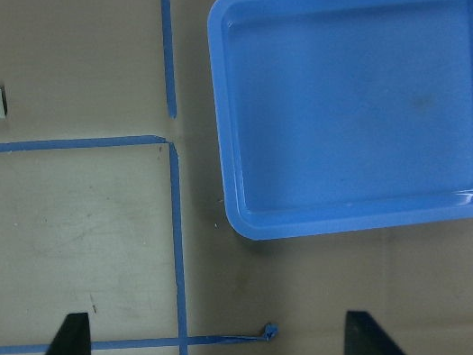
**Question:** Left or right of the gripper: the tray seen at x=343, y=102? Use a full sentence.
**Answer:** To center on the tray seen at x=343, y=102, the arm must translate right.

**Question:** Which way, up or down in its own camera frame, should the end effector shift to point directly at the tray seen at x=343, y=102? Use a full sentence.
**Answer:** In the wrist camera image, pointing straight at the tray seen at x=343, y=102 requires the gripper to move up.

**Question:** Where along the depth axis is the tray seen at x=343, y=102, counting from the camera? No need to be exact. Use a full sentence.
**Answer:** The tray seen at x=343, y=102 is at a depth of 47 centimetres.

